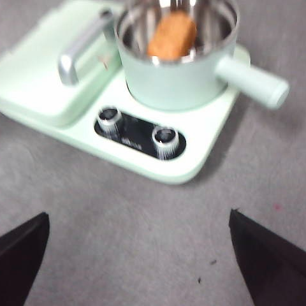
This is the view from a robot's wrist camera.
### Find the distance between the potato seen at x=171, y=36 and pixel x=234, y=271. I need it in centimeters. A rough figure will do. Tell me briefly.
~29 cm

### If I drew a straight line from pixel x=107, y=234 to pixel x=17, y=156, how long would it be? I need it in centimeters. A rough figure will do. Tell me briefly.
That's roughly 20 cm.

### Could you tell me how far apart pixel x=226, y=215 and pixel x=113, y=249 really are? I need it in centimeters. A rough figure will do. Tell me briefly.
About 15 cm apart.

